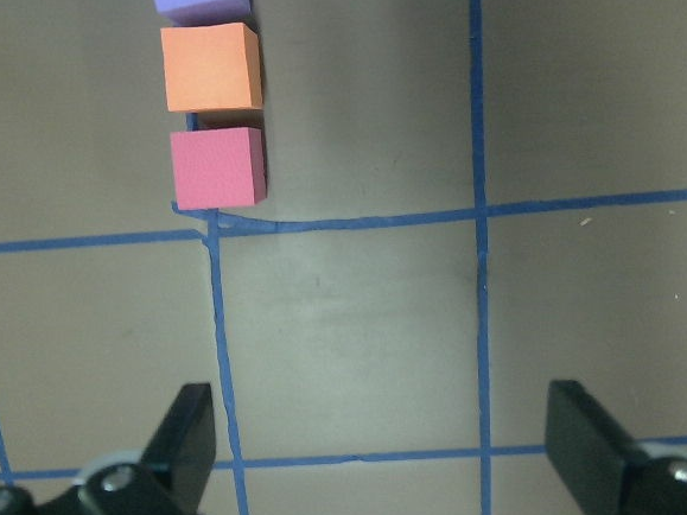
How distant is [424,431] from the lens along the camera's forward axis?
21.03 inches

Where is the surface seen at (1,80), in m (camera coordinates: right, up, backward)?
(-0.287, 0.149, -0.462)

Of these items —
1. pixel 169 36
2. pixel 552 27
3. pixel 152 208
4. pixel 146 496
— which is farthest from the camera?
pixel 152 208

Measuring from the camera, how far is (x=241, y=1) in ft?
1.383

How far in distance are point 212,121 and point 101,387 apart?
0.900ft

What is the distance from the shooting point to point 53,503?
0.334 feet

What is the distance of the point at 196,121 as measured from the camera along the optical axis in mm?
467

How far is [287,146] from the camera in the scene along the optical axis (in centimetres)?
47.0

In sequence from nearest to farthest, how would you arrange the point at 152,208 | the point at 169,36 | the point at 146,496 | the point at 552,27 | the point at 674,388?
the point at 146,496, the point at 169,36, the point at 552,27, the point at 152,208, the point at 674,388

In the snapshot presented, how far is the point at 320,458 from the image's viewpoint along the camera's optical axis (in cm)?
54.4

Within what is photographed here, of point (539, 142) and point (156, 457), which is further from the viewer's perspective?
point (539, 142)

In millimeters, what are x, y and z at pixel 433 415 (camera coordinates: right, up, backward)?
(86, -151, -530)

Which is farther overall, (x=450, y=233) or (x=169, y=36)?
(x=450, y=233)

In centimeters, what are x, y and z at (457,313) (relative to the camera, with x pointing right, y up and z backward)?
(10.3, -5.1, -50.4)

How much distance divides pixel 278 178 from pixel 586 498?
0.391 meters

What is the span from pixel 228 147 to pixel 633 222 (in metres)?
0.348

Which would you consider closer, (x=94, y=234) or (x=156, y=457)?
(x=156, y=457)

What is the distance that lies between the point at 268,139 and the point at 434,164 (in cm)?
14.2

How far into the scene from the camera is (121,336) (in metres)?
0.515

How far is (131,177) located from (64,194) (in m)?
0.062

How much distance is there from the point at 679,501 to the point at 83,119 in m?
0.493

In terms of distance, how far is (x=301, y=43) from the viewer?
0.450 m

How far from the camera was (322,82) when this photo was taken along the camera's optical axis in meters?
0.457
